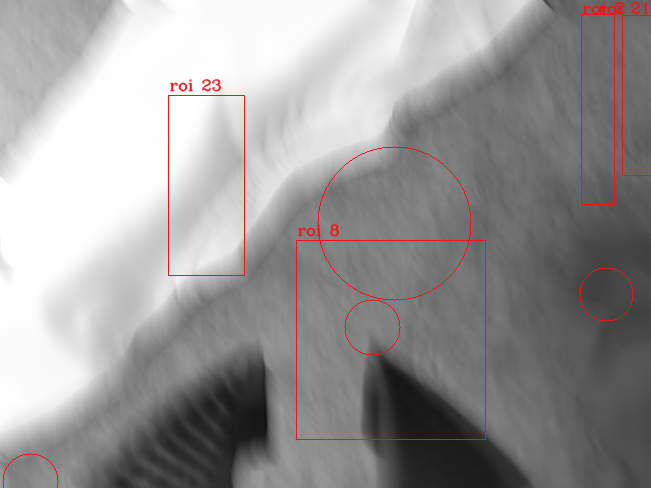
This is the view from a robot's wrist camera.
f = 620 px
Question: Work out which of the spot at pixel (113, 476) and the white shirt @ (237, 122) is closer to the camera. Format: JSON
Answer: {"result": "spot at pixel (113, 476)"}

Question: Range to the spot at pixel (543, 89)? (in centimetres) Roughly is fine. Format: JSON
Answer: {"result_cm": 31}

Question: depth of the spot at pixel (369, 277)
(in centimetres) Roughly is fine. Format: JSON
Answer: {"result_cm": 31}

